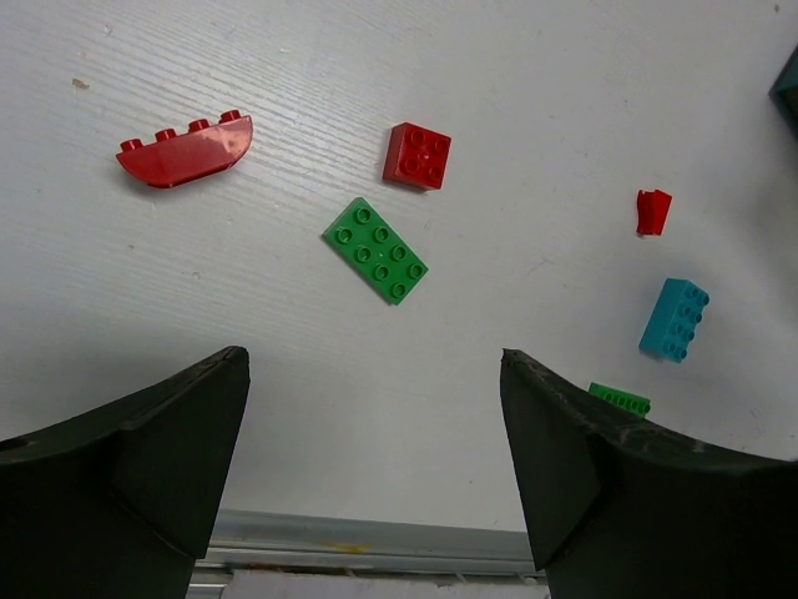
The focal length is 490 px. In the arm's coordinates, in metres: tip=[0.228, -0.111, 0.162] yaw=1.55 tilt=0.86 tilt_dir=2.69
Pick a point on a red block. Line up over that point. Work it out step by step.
Red block: pixel (652, 202)
Going straight down, the gripper lands at: (270, 303)
Error right in the picture: about 0.287 m
Error up in the picture: about 0.066 m
Picture right, in the arm's axes = (cos(yaw), sin(yaw)) = (cos(1.55), sin(1.55)) = (0.021, 1.000)
Picture up, in the arm's axes = (-sin(yaw), cos(yaw)) = (-1.000, 0.021)
Move = error right * picture right + error up * picture up = 0.287 * (0.021, 1.000) + 0.066 * (-1.000, 0.021) = (-0.060, 0.288) m
Target = tip + move = (0.228, -0.111) + (-0.060, 0.288) = (0.168, 0.177) m
Length of the move = sqrt((-0.060)^2 + 0.288^2) = 0.294 m
Already lined up (within 0.02 m)? 0.294 >= 0.02, so no
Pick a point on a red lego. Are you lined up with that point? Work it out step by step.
Red lego: pixel (206, 150)
Going straight down, the gripper lands at: (270, 303)
Error right in the picture: about -0.035 m
Error up in the picture: about 0.078 m
Picture right, in the arm's axes = (cos(yaw), sin(yaw)) = (cos(1.55), sin(1.55)) = (0.021, 1.000)
Picture up, in the arm's axes = (-sin(yaw), cos(yaw)) = (-1.000, 0.021)
Move = error right * picture right + error up * picture up = -0.035 * (0.021, 1.000) + 0.078 * (-1.000, 0.021) = (-0.079, -0.033) m
Target = tip + move = (0.228, -0.111) + (-0.079, -0.033) = (0.149, -0.144) m
Length of the move = sqrt((-0.079)^2 + (-0.033)^2) = 0.086 m
Lined up (within 0.02 m)? 0.086 >= 0.02, so no
